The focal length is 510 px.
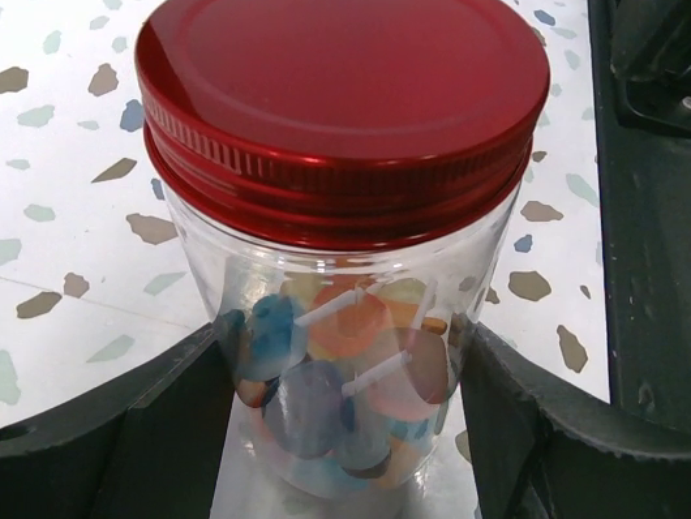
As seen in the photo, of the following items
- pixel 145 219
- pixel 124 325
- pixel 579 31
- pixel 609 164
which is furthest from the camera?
pixel 579 31

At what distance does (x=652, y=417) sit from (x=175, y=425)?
174 mm

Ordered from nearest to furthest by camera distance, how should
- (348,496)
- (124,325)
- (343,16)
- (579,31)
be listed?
1. (343,16)
2. (348,496)
3. (124,325)
4. (579,31)

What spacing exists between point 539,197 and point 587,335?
70mm

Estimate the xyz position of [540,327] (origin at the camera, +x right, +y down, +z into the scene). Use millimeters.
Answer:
(79, 28, 202)

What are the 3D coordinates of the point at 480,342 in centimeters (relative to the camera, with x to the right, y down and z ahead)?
(3.2, 2.0, 11.9)

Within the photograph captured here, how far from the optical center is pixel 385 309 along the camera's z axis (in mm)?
77

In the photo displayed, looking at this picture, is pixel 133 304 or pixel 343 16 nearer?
pixel 343 16

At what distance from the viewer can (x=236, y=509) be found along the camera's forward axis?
15.8cm

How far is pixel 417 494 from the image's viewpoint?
0.17 m

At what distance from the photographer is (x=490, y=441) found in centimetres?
10.6

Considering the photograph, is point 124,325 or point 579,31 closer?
point 124,325

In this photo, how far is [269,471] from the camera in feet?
0.54

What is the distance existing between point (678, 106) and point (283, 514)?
11.17 inches

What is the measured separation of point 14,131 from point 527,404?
226 mm

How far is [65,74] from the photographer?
233 millimetres

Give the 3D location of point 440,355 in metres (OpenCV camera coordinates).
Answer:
(0.018, 0.018, 0.097)

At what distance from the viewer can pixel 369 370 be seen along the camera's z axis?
90mm

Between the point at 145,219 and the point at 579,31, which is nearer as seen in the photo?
the point at 145,219

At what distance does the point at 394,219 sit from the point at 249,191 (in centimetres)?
1.8

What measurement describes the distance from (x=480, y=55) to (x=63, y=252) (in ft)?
0.57

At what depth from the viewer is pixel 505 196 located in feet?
0.24

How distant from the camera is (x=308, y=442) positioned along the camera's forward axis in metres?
0.11
